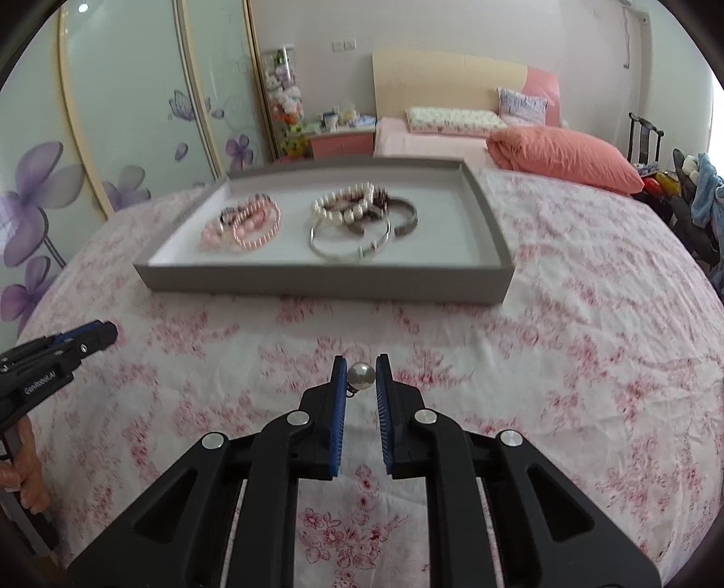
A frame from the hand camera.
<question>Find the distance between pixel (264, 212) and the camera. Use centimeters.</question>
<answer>The camera is 27.5 cm from pixel (264, 212).</answer>
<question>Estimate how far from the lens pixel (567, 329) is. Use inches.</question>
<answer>It's roughly 6.1 in from the lens.</answer>
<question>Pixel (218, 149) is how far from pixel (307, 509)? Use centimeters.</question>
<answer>Best guess: 176.6 cm.</answer>
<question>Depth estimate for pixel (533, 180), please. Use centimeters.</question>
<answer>It's roughly 32.9 cm from the lens.</answer>
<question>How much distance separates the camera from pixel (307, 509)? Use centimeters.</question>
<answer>Depth: 10.2 cm.</answer>
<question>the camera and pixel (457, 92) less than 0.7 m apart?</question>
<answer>No</answer>
